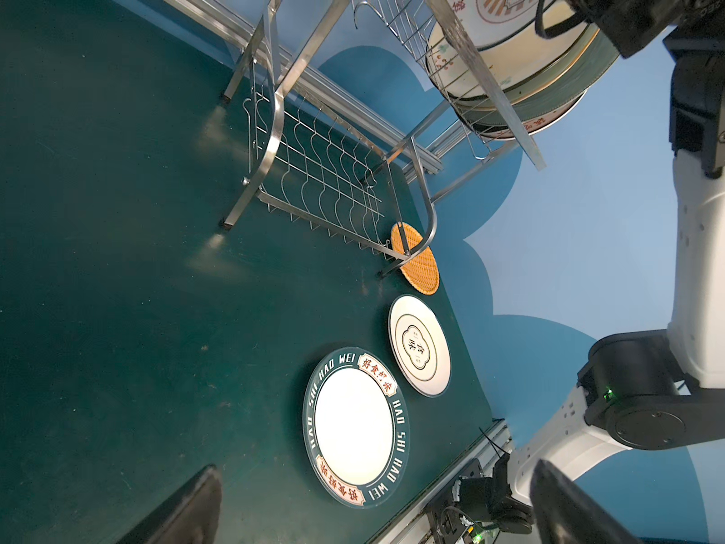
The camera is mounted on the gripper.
Say which is nearer to the lens: the surface at (313,461) or the surface at (718,82).
Answer:
The surface at (718,82)
What is the depth value of the surface at (83,319)?
Answer:
27.5 cm
Which of these two is further from the camera: the surface at (200,405), the surface at (705,197)?
Answer:
The surface at (200,405)
